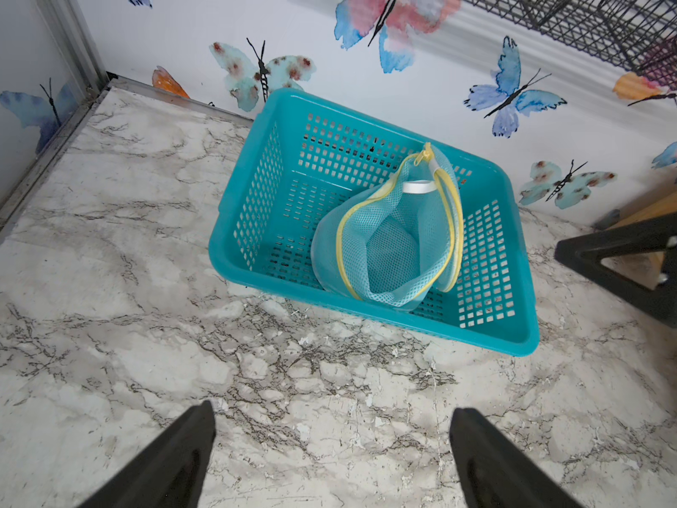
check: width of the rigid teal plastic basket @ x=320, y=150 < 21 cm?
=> no
